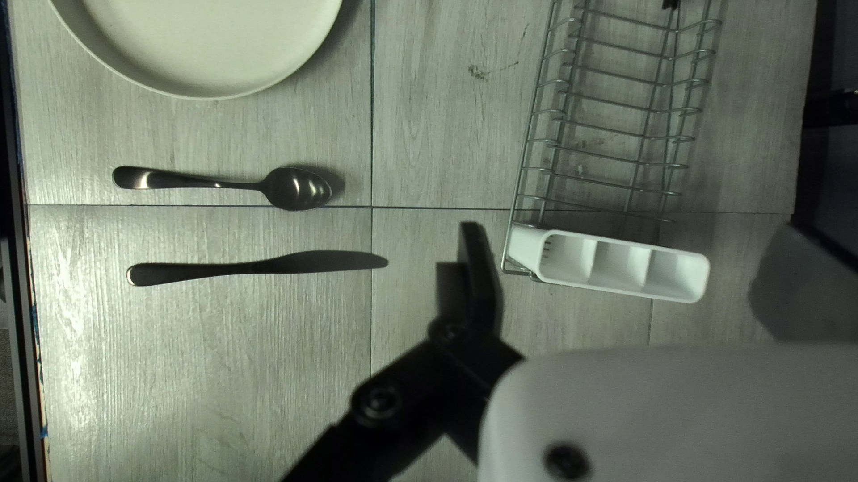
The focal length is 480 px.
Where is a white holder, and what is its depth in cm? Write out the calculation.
Pixel: (576, 260)
Edges: (603, 290), (612, 238)
Apparent size = √((612 − 603)² + (290 − 238)²) = 53 px
Actual size ≈ 4.6 cm
Depth = focal length × actual size ÷ apparent size = 480 × 4.6 ÷ 53 = 41.7 cm
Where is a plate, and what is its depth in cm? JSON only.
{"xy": [198, 49], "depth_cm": 42.8}
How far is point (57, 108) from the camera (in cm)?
41.9
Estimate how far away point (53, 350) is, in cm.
44.7
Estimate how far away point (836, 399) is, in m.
0.07
